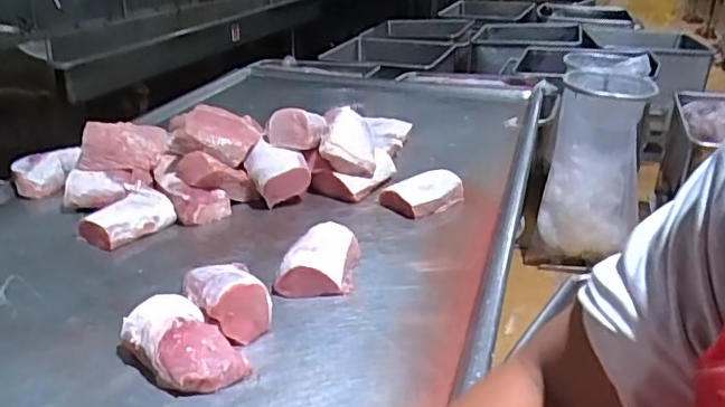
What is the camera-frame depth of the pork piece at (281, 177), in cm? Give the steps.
Edge pixels: (260, 139), (294, 197)
Real span parallel to the image plane ≈ 14.9 cm
Apparent span = √((294 - 260)² + (197 - 139)²) = 67 px
Focal length ≈ 620 px
Depth = focal length · real span / apparent span = 620 · 14.9 / 67 = 137.9 cm
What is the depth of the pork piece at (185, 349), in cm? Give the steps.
Edge pixels: (142, 302), (223, 388)
Real span parallel to the image plane ≈ 16.9 cm
Apparent span = √((223 - 142)² + (388 - 302)²) = 118 px
Depth = focal length · real span / apparent span = 620 · 16.9 / 118 = 88.8 cm
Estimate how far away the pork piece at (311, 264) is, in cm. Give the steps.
Edge pixels: (281, 260), (359, 260)
Real span parallel to the image plane ≈ 13.7 cm
Apparent span = 359 - 281 = 78 px
Depth = focal length · real span / apparent span = 620 · 13.7 / 78 = 108.9 cm
